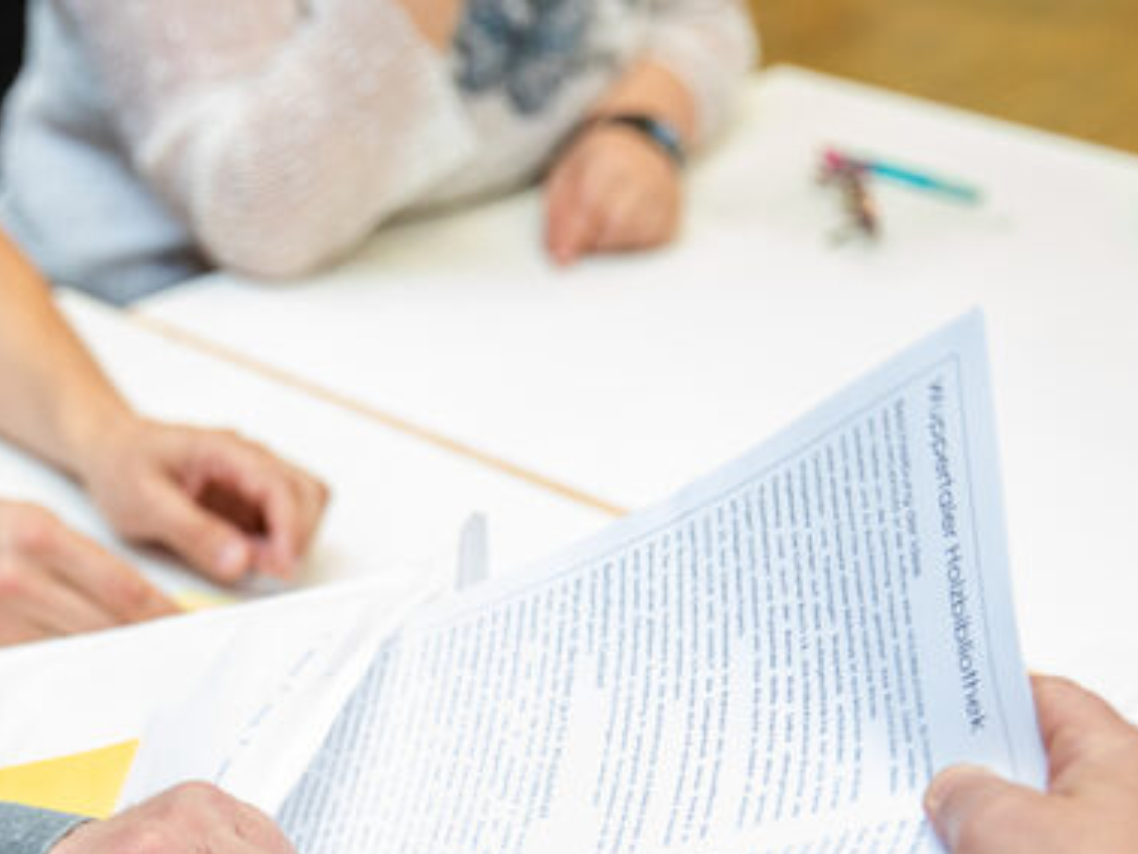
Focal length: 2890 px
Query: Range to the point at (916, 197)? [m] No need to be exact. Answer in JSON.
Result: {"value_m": 1.6}
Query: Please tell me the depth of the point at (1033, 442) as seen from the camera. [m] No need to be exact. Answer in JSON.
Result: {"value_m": 1.3}
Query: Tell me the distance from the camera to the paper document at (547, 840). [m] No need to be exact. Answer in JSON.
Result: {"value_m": 0.9}
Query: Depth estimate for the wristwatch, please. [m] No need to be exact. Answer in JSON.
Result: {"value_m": 1.6}
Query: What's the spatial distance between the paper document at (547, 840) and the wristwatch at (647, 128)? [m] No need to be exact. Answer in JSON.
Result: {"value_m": 0.8}
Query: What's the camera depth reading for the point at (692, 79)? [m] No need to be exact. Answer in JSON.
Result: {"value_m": 1.7}
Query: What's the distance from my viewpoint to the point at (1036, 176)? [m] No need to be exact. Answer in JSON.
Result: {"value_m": 1.6}
